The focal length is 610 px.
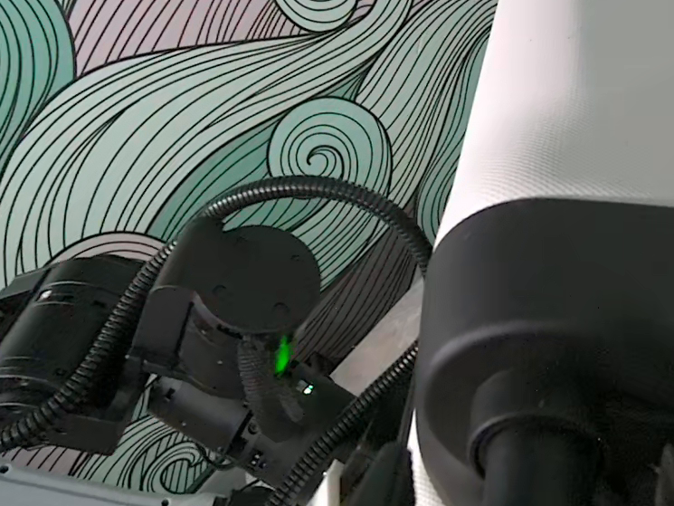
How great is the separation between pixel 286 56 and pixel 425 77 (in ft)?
0.58

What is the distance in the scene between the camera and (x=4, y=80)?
2.125 ft

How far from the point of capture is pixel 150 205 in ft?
2.46

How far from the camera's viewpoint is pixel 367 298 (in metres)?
0.86

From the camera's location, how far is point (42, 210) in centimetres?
71.3

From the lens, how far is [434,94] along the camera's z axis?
2.562ft

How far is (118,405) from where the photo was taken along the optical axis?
0.37 metres

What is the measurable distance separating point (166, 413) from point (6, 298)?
0.10 metres

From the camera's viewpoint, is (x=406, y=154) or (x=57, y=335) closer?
(x=57, y=335)

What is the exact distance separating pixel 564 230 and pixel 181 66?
2.102 ft

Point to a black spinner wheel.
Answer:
(533, 441)

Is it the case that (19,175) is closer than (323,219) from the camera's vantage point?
Yes

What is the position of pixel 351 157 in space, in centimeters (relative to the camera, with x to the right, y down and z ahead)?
(2.1, -11.3, 79.0)

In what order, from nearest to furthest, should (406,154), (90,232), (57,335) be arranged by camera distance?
(57,335)
(90,232)
(406,154)

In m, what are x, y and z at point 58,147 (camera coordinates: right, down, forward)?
(-0.258, -0.103, 0.691)

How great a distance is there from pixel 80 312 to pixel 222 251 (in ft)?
0.29

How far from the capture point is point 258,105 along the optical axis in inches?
28.56

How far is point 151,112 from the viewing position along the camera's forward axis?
27.53 inches
